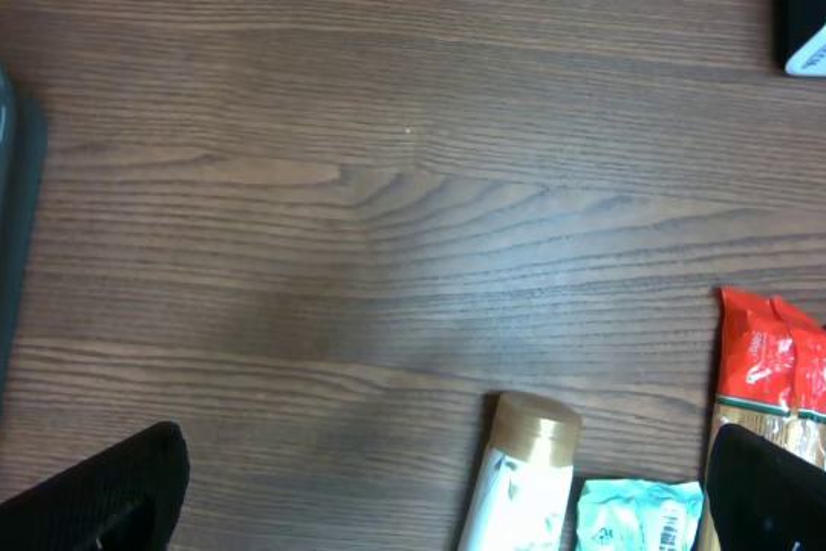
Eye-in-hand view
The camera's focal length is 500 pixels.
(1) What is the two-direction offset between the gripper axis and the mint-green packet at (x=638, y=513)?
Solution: Move 4.5 in to the right and 6.9 in down.
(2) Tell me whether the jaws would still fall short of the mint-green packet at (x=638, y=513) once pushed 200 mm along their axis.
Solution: no
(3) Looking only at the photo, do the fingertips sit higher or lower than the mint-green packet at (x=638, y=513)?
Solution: The fingertips are higher in the photo.
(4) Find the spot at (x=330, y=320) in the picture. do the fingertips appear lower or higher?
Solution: The fingertips are lower in the picture.
